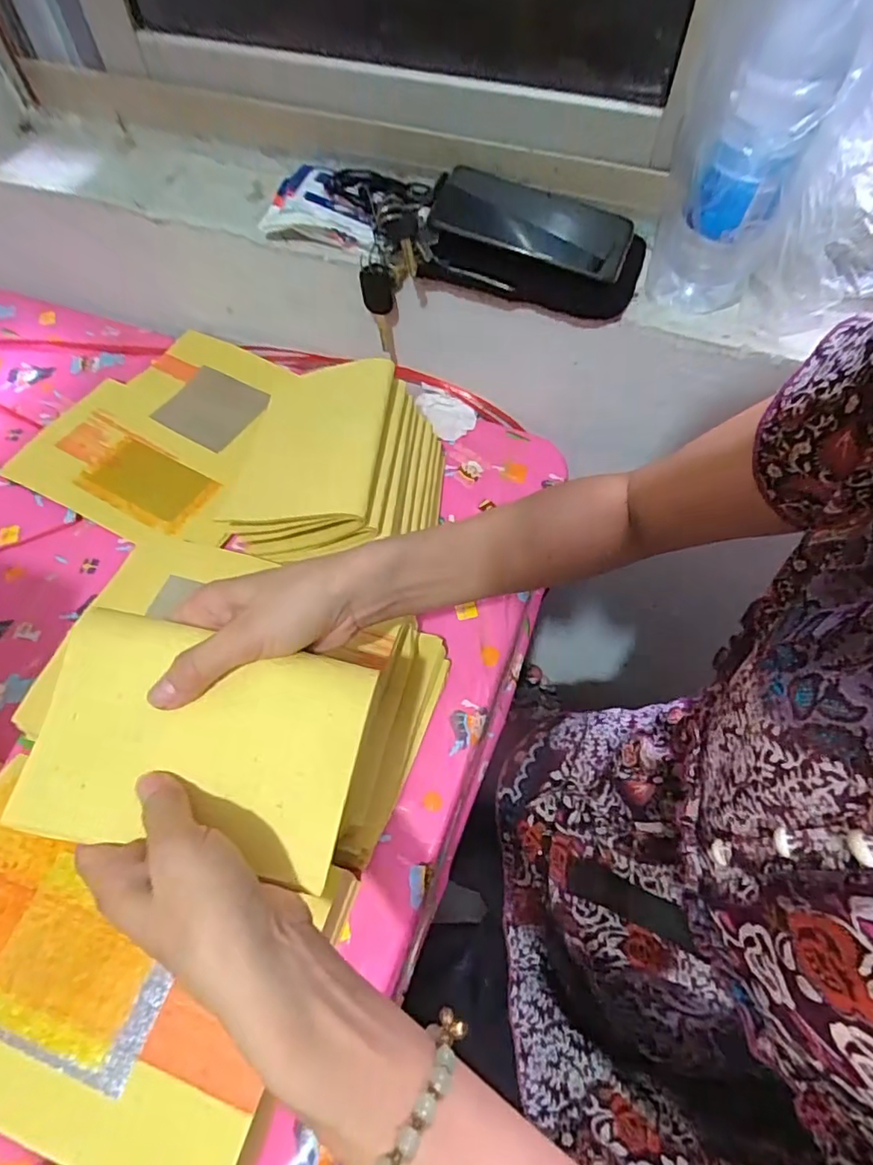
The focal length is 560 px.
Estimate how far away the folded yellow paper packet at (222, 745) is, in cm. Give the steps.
Opposite edges: (45, 714), (351, 781)
Physical span ≈ 15.9 cm
Span in the image = √((351 − 45)² + (781 − 714)²) = 313 px
Depth = focal length × physical span / span in the image = 560 × 15.9 / 313 = 28.4 cm
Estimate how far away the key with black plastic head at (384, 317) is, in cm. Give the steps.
Opposite edges: (381, 263), (393, 362)
Physical span ≈ 10.0 cm
Span in the image = √((393 − 381)² + (362 − 263)²) = 100 px
Depth = focal length × physical span / span in the image = 560 × 10.0 / 100 = 56.0 cm
